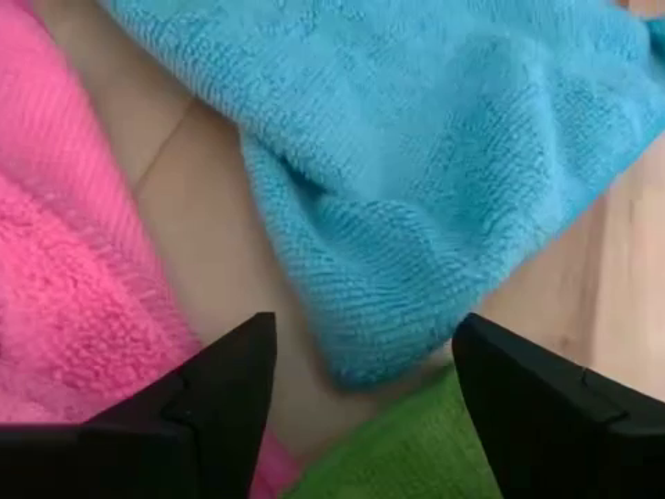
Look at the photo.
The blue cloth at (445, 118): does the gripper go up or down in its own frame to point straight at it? up
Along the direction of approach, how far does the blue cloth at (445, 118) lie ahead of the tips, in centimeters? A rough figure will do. 4 centimeters
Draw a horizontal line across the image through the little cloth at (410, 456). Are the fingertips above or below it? above
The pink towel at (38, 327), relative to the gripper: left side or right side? left
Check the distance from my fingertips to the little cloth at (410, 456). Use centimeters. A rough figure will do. 3 centimeters
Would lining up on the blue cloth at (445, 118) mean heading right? yes
